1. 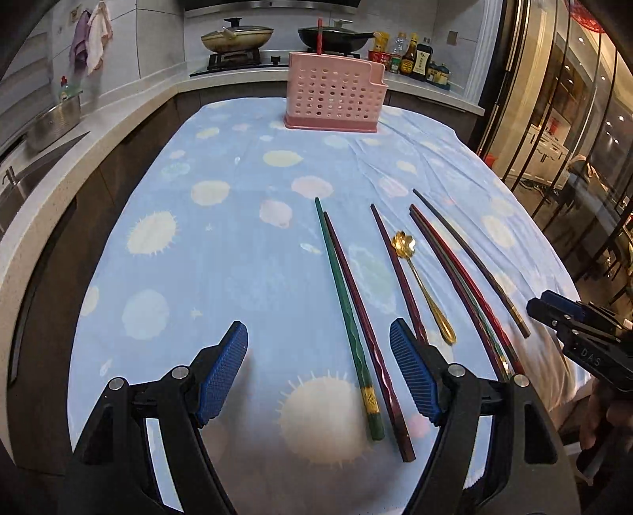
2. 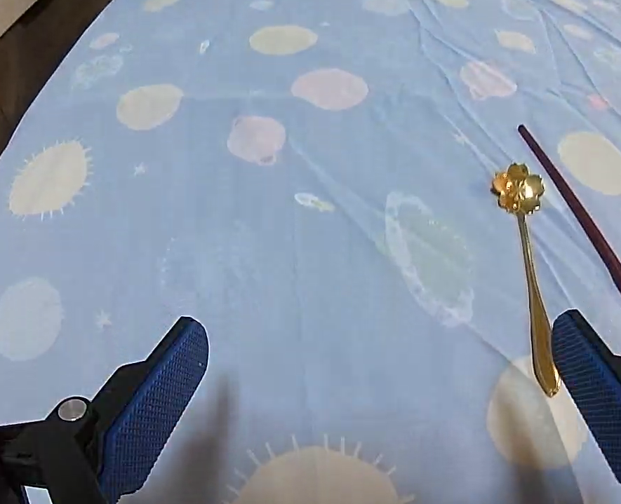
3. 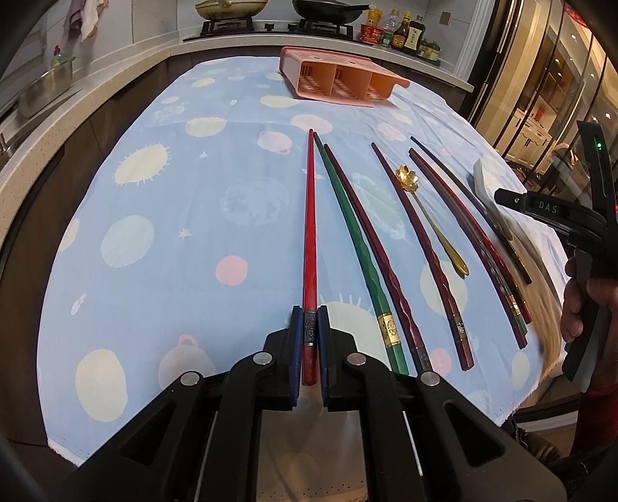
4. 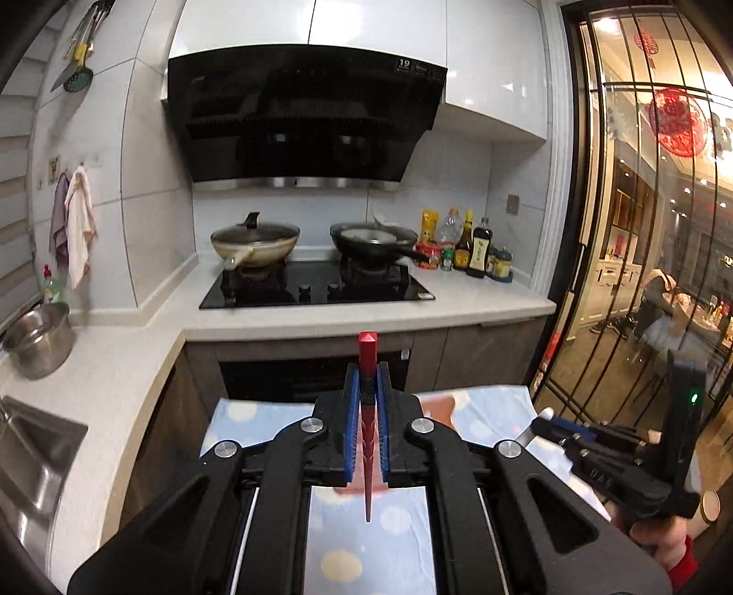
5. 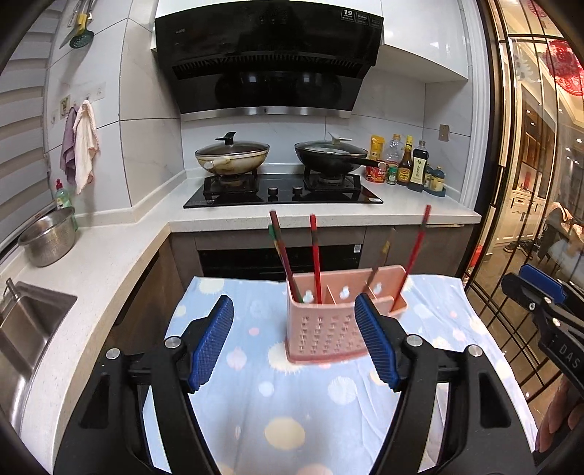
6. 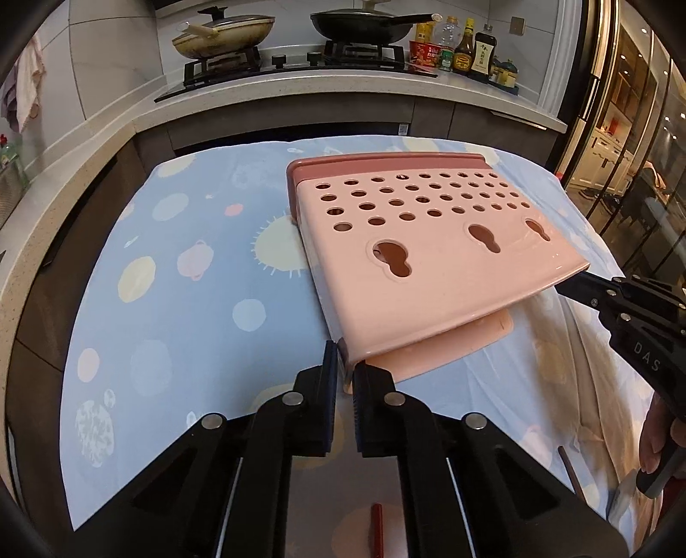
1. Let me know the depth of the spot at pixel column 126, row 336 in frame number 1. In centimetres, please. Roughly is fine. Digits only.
15
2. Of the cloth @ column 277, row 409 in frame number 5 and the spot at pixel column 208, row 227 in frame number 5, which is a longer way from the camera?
spot at pixel column 208, row 227 in frame number 5
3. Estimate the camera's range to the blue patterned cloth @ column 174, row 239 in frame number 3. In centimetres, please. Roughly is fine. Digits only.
14
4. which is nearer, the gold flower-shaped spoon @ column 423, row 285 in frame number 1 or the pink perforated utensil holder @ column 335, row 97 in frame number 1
gold flower-shaped spoon
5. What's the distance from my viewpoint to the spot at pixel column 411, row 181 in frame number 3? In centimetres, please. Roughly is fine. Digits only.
21
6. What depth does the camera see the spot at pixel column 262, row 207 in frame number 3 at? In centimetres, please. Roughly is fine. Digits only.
17
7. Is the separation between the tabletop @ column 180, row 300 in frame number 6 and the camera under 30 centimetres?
Yes.
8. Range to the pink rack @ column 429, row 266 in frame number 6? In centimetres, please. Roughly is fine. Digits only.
12
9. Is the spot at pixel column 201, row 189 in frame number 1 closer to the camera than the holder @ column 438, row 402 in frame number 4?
Yes.
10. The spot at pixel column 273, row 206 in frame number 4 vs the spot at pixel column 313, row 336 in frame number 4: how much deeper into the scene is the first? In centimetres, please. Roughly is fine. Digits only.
38
